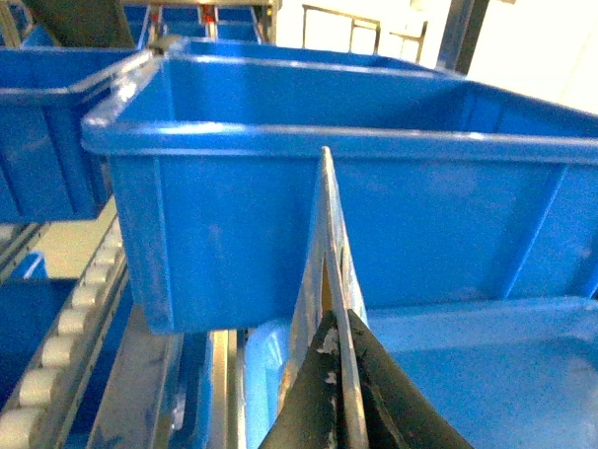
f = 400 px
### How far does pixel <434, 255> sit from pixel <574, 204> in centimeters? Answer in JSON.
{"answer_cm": 12.3}

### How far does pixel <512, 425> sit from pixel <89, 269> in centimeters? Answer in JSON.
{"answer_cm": 47.4}

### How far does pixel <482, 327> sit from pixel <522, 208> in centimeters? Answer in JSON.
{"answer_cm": 10.8}

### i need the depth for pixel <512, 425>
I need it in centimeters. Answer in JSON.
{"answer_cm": 28.1}

